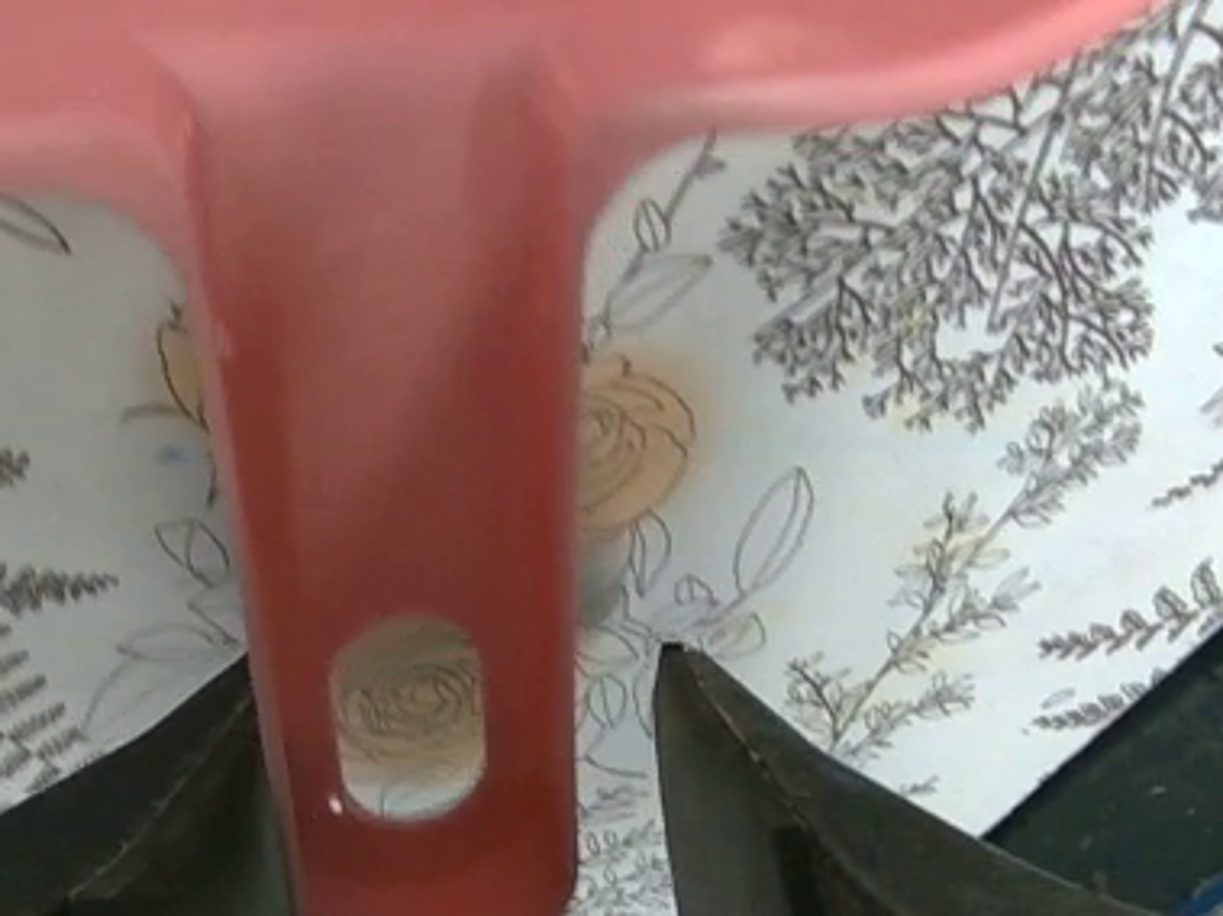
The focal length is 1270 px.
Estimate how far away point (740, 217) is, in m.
0.127
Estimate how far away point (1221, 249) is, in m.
0.142
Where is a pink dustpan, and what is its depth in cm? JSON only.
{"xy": [346, 8], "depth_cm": 9.5}
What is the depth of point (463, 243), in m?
0.101
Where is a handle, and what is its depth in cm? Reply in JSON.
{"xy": [382, 259], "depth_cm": 10.0}
